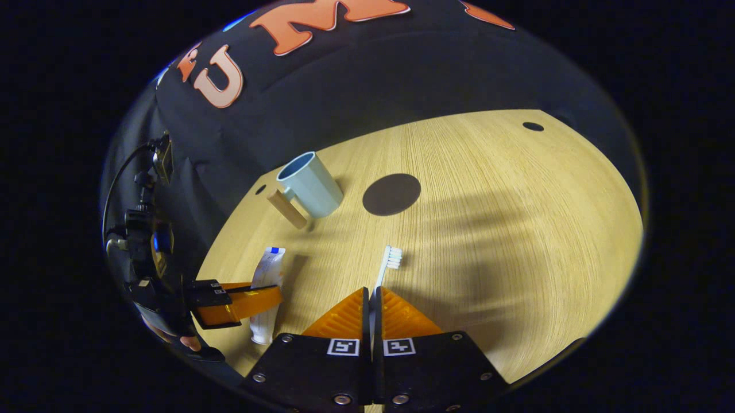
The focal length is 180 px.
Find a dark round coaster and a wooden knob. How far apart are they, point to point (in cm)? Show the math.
Dark round coaster: pixel (391, 194), depth ≈ 28.6 cm
Wooden knob: pixel (277, 198), depth ≈ 23.5 cm
Difference in the image plane ≈ 16.5 cm
Depth difference = 28.6 - 23.5 = 5.1 cm
Distance = sqrt(difference in the image plane^2 + depth difference^2) = sqrt(16.5^2 + 5.1^2) = 17.3 cm
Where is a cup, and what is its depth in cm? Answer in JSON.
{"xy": [305, 178], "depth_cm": 26.1}
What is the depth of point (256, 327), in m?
0.16
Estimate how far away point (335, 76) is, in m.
0.34
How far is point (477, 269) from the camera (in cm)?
15.5
